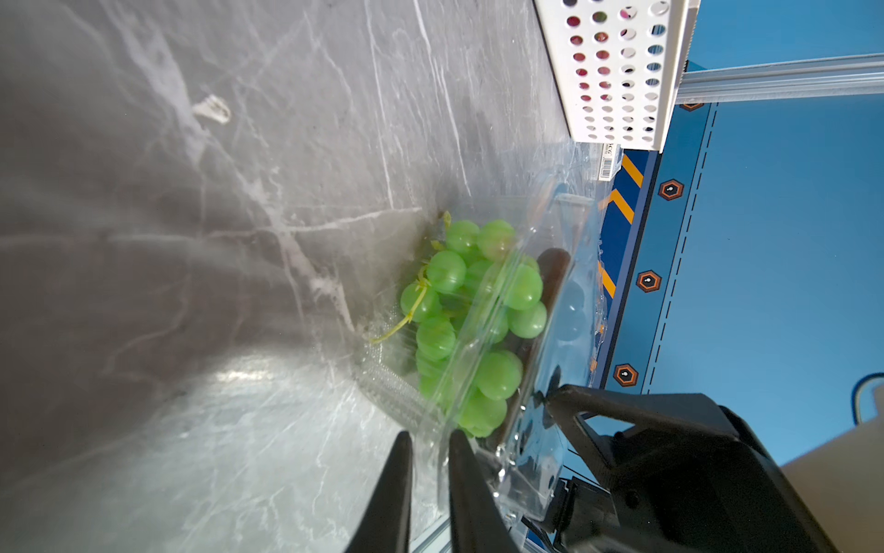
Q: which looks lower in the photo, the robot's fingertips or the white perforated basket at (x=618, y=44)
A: The robot's fingertips
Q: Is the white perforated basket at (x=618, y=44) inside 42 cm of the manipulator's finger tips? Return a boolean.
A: True
